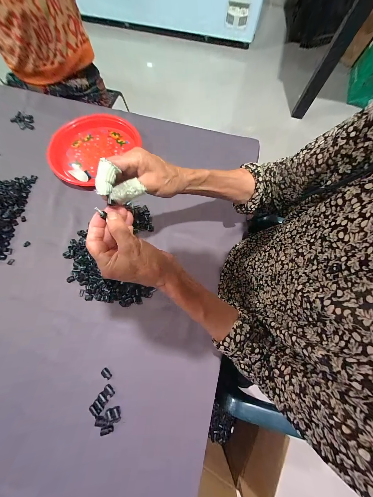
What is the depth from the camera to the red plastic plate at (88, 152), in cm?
47.7
